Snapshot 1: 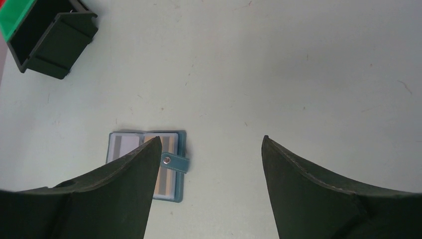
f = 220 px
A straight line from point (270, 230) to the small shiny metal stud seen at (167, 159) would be 16 centimetres long.
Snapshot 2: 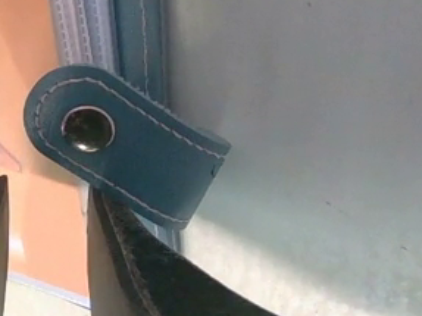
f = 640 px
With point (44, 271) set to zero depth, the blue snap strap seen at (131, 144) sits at -4 centimetres.
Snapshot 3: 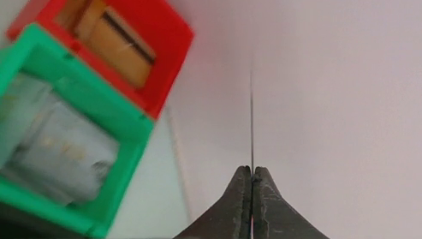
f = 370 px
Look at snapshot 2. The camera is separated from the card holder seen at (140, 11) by 13 centimetres.
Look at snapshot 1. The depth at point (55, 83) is 50 centimetres.
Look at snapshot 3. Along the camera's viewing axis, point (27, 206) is 28 centimetres out.
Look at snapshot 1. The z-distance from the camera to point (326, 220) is 7 centimetres.
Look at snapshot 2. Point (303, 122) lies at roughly 13 centimetres from the camera.
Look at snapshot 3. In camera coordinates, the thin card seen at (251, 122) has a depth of 43 centimetres.
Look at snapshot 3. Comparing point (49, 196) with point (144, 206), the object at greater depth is point (144, 206).
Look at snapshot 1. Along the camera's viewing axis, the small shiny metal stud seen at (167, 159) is 29 centimetres out.
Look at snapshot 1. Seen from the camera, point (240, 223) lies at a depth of 27 centimetres.
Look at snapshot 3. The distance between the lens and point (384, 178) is 35 centimetres.
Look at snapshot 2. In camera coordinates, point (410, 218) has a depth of 13 centimetres.
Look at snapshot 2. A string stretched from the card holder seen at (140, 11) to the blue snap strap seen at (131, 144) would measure 3 centimetres.
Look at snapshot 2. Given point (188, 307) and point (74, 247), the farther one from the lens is point (74, 247).
